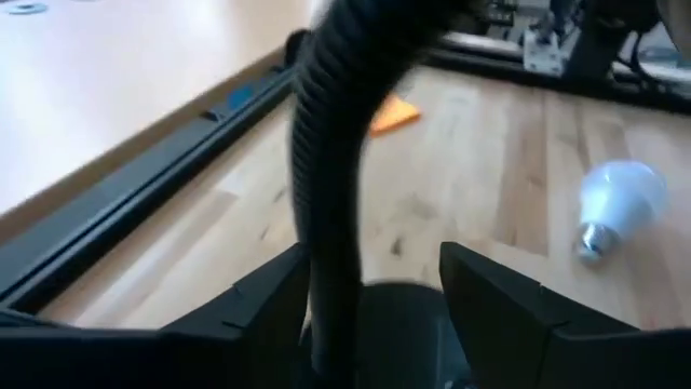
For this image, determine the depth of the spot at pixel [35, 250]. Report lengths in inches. It's 9.9 inches away.
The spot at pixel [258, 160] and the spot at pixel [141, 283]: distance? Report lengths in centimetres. About 15.7 centimetres.
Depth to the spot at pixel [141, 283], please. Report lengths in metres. Somewhere near 0.246 metres.
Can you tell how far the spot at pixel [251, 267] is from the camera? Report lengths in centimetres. Roughly 25.8 centimetres.
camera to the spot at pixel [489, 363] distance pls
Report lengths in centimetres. Around 7.7 centimetres.
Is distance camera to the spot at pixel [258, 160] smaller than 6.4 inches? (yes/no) no
